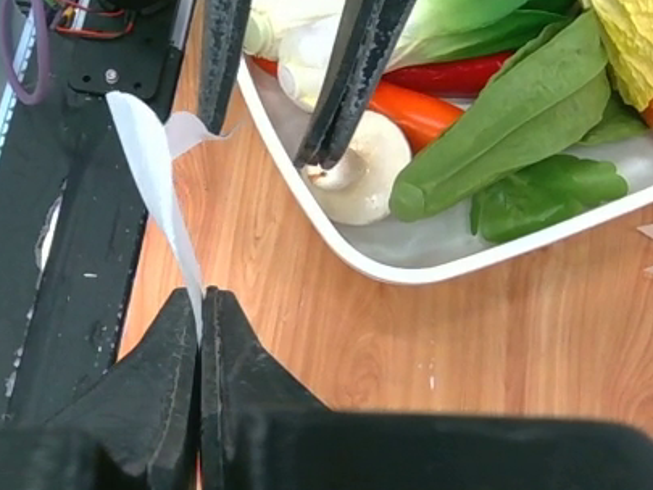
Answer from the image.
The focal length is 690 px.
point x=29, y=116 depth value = 49.7 centimetres.
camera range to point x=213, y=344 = 10.8 centimetres.
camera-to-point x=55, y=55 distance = 51.3 centimetres.
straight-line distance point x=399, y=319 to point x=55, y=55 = 32.8 centimetres.
